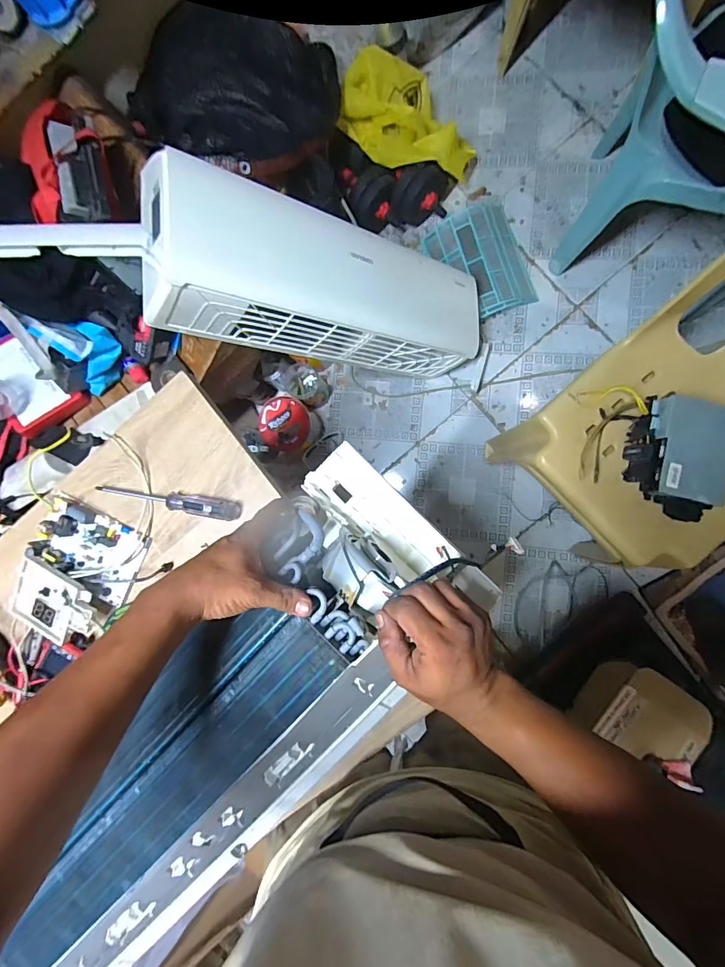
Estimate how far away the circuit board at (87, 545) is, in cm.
64.0
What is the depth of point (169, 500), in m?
0.61
